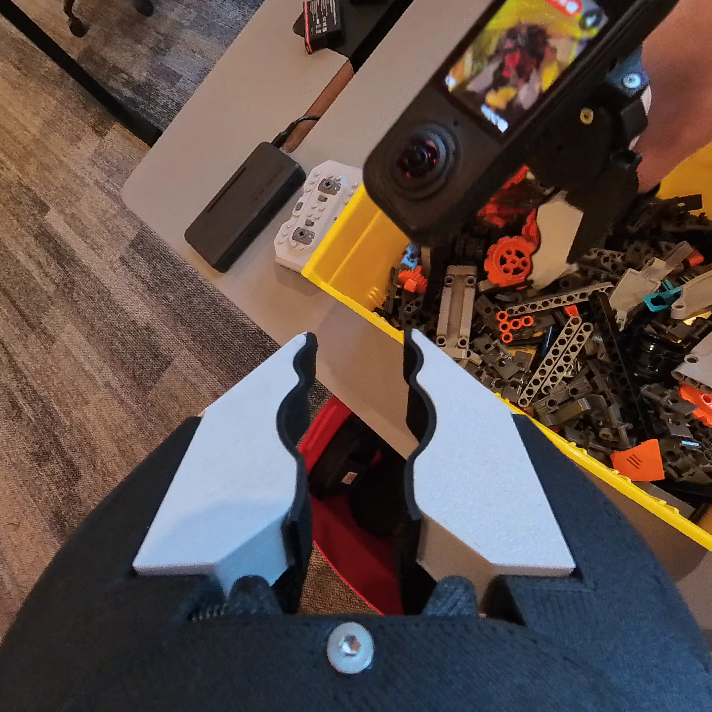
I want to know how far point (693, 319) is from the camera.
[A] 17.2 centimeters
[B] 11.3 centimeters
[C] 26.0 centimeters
[C] 26.0 centimeters
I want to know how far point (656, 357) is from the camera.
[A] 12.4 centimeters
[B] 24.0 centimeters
[B] 24.0 centimeters
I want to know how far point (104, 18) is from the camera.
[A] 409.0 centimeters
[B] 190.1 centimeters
[B] 190.1 centimeters
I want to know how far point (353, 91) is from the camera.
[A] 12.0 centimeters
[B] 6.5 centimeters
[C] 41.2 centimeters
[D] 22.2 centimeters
[C] 41.2 centimeters
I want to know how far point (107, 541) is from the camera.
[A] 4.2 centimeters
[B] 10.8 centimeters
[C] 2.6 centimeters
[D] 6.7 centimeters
[D] 6.7 centimeters
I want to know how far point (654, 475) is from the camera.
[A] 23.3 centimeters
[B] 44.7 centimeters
[A] 23.3 centimeters
